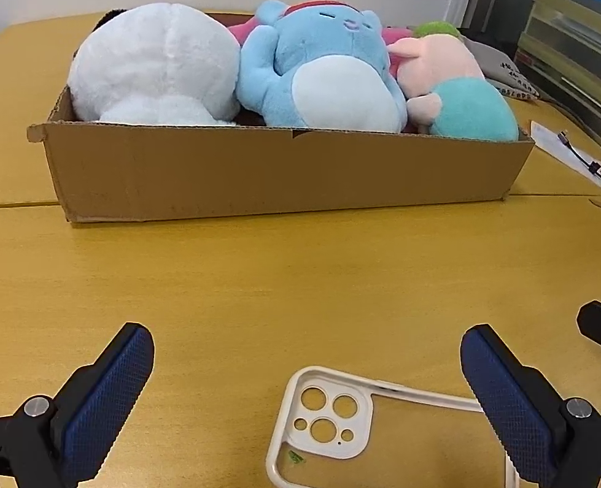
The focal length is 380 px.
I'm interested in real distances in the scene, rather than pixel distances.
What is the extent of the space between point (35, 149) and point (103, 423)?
0.365 m

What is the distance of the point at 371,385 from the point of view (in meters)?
0.213

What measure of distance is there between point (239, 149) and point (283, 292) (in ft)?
0.330

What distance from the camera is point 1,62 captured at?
0.484 m

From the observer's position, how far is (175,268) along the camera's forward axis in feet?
0.835

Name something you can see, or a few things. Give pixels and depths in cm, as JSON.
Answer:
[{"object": "white plush", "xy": [155, 64], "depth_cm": 23.6}, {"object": "cardboard box", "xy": [288, 178], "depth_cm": 27.7}, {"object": "pink-and-teal plush", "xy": [460, 88], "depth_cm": 32.9}, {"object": "phone case", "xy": [374, 443], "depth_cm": 18.8}, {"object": "table", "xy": [250, 284], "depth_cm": 25.7}, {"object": "blue plush", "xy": [318, 65], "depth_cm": 28.0}]

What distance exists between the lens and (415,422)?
200mm

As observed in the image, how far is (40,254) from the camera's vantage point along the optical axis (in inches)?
9.32

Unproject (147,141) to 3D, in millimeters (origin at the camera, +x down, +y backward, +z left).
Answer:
(-64, -219, 97)

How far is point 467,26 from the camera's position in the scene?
3.227 feet

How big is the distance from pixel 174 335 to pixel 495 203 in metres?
0.351

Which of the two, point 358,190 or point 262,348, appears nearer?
point 262,348

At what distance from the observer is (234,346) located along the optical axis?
22.1 centimetres

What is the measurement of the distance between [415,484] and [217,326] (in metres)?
0.152

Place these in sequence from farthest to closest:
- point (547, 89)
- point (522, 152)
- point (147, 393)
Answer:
1. point (547, 89)
2. point (522, 152)
3. point (147, 393)

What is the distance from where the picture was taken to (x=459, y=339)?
9.73 inches

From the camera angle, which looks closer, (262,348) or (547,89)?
(262,348)

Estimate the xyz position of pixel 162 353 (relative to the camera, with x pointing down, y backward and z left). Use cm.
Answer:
(6.6, -20.8, 8.2)
